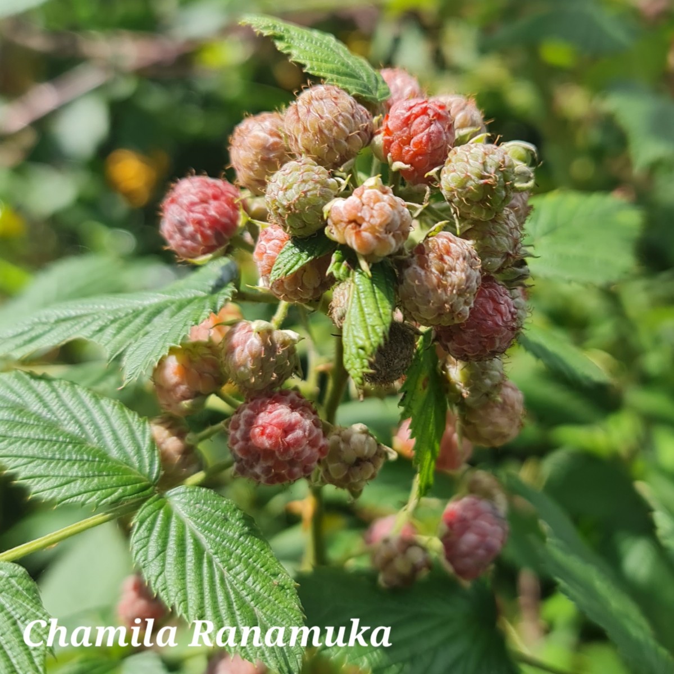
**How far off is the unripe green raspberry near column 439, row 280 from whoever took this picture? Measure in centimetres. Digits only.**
15

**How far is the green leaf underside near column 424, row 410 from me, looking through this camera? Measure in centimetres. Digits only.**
16

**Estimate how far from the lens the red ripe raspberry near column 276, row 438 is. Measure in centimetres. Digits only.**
16

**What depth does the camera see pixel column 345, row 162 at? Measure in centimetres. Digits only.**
16

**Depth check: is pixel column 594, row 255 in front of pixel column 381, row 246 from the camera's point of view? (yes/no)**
No.

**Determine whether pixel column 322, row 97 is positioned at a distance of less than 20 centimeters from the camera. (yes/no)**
Yes.

